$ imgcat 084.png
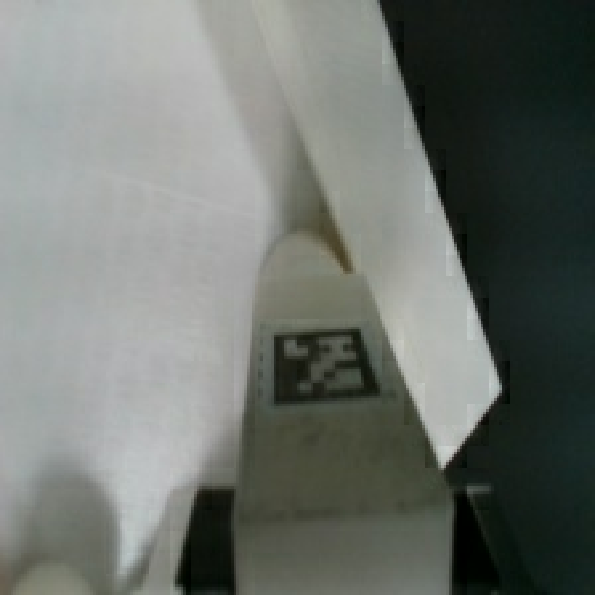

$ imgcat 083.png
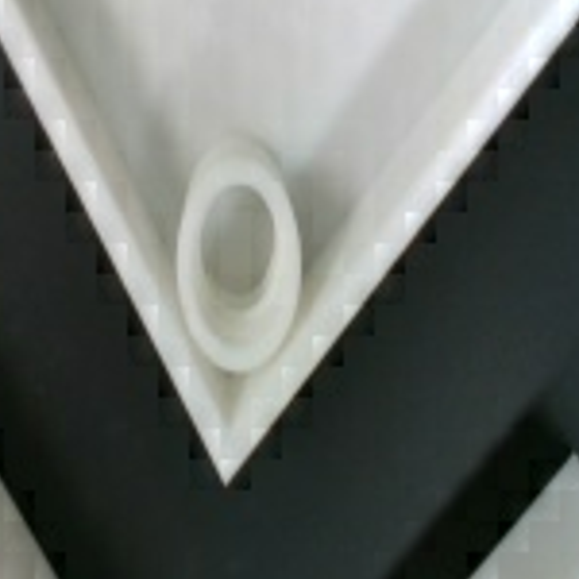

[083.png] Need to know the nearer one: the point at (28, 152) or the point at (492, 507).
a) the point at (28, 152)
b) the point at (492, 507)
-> a)
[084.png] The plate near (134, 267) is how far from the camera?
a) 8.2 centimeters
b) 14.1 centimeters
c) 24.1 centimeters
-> b)
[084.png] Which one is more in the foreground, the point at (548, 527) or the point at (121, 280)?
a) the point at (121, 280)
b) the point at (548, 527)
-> a)
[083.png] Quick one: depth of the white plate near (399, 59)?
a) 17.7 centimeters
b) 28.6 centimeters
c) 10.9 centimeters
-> a)
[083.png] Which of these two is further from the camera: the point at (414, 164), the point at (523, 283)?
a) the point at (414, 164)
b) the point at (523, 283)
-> b)
